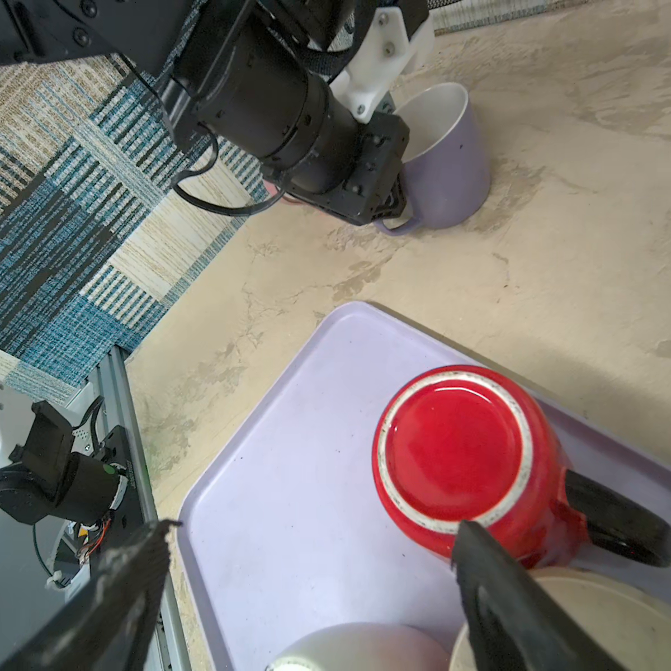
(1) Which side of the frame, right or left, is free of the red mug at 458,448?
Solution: left
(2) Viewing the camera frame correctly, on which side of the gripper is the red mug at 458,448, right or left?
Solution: right
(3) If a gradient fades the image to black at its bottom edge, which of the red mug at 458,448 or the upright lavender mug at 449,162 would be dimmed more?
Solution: the red mug
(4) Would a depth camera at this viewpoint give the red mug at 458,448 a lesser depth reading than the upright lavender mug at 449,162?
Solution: yes
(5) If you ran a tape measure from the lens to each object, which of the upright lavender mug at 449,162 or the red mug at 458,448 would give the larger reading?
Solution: the upright lavender mug
